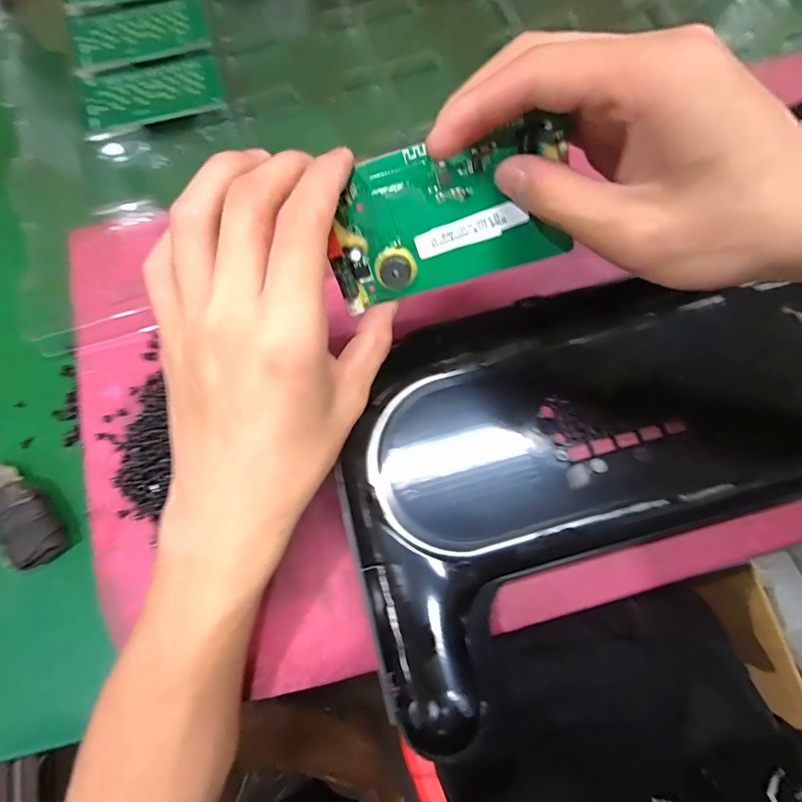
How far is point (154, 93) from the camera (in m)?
0.363
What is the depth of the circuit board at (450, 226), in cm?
19.7
